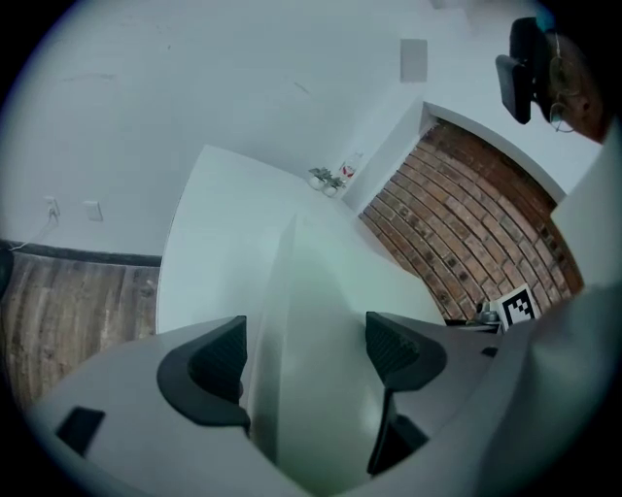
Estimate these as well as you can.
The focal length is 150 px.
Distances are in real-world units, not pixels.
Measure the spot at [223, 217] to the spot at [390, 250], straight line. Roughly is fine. approx 0.73 metres
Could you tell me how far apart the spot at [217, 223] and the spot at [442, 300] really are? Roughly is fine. About 0.81 metres apart.
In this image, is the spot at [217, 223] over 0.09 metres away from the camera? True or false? True.
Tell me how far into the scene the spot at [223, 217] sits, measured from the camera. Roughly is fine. It's 0.18 metres away.
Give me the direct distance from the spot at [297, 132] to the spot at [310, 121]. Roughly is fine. Roughly 0.07 metres in a straight line.
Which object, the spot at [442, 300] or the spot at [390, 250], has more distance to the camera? The spot at [390, 250], it's more distant.
